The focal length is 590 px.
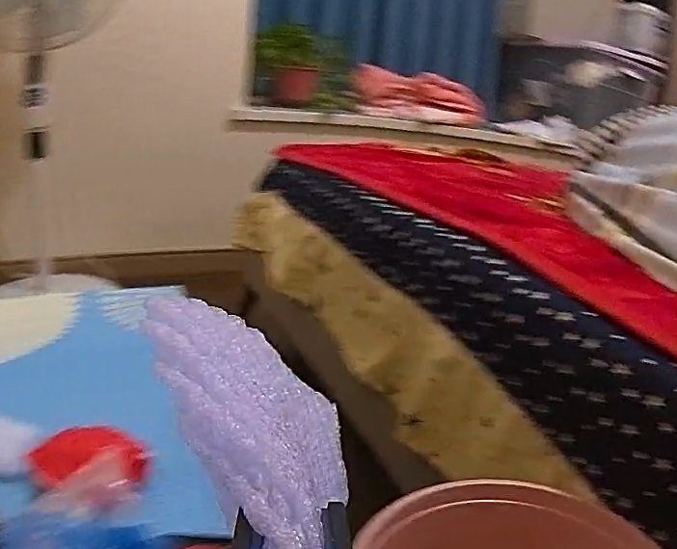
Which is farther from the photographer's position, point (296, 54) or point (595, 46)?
point (595, 46)

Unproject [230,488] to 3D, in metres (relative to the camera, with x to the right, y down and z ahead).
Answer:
(-0.022, 0.044, 0.116)

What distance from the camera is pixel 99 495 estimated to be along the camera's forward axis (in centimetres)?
32.2

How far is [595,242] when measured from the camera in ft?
2.018

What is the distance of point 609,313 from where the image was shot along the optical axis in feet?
1.497

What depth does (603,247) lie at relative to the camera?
59.8 cm

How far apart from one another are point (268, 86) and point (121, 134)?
1.872 feet

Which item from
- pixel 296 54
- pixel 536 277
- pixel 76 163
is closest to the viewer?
pixel 536 277

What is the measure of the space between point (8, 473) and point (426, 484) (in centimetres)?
46.2

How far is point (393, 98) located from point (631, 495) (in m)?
1.747

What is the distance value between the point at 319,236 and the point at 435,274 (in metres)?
0.333

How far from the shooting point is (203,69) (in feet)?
5.248

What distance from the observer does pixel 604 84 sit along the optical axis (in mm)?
2204

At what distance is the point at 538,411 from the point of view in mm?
488

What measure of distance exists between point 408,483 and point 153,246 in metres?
1.233

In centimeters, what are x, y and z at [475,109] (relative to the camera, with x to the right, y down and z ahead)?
(48.2, -59.0, 200.6)

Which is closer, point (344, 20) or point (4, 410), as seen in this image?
point (4, 410)

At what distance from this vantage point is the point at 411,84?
196.0 centimetres

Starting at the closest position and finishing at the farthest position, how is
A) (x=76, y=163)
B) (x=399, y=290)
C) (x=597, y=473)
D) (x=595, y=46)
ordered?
1. (x=597, y=473)
2. (x=399, y=290)
3. (x=76, y=163)
4. (x=595, y=46)

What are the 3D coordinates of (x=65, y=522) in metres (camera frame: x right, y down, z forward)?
(-0.130, 0.115, 0.242)

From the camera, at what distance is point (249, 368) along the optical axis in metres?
0.153

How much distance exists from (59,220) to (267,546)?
1.652 meters

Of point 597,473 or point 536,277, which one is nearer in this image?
point 597,473
